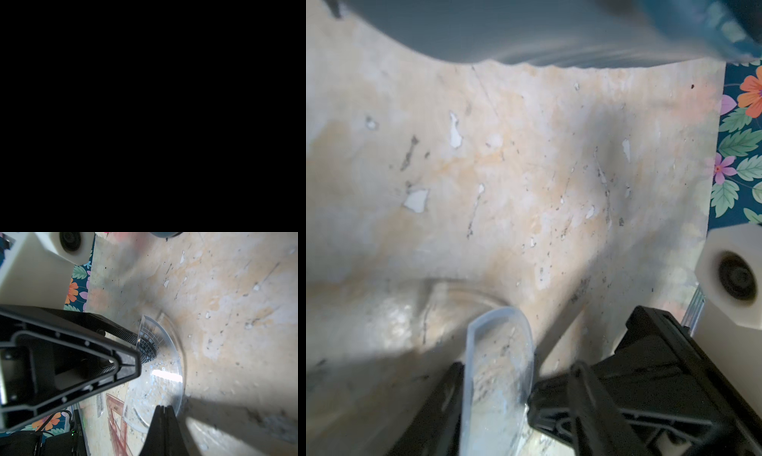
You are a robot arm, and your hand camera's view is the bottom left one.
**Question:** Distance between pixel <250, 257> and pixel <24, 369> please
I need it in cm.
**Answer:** 12.7cm

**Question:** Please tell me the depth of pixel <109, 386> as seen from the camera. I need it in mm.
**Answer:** 76mm

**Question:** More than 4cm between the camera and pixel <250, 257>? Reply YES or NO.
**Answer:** YES

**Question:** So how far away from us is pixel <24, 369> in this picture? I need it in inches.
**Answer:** 2.8in

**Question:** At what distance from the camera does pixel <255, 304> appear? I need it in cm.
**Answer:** 5.5cm

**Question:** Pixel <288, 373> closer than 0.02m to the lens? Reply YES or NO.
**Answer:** NO

